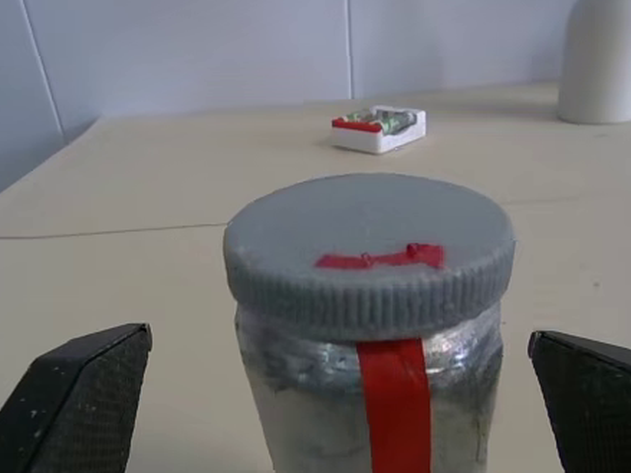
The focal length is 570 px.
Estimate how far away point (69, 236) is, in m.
0.41
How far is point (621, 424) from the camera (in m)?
0.07
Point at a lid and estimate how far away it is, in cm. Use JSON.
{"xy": [347, 258], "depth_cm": 7.9}
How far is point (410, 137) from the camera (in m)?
0.54
